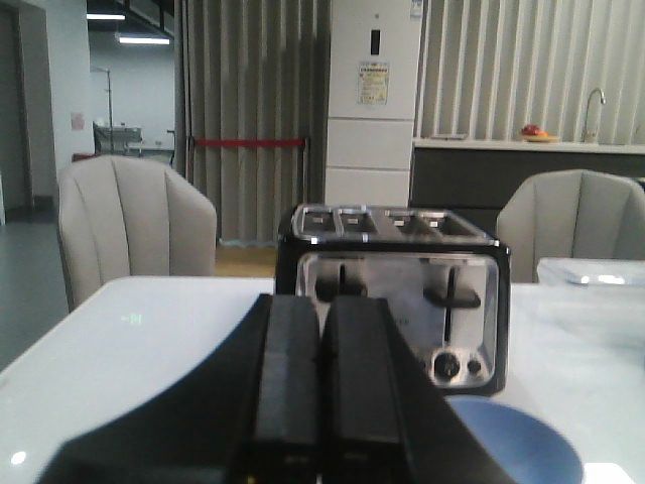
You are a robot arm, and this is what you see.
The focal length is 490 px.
Range to pixel (371, 94)? -> Estimated at 11.0 feet.
Pixel (110, 364) is it farther from camera than pixel (142, 203)? Write 1 for yes and 0 for no. -> 0
Estimate how far from the lens pixel (307, 245) is. -> It's roughly 1.7 feet from the lens.
What's the distance between pixel (82, 168) and pixel (142, 203)? -> About 0.7 feet apart.
How much extra distance from the camera does pixel (82, 168) have compared with pixel (602, 402)? -> Around 2.7 feet, I think.
What distance separates pixel (164, 241) from the camera? -> About 5.2 feet from the camera.
How far do you reckon pixel (164, 241) is from pixel (602, 402)? -> I'd say 4.3 feet.
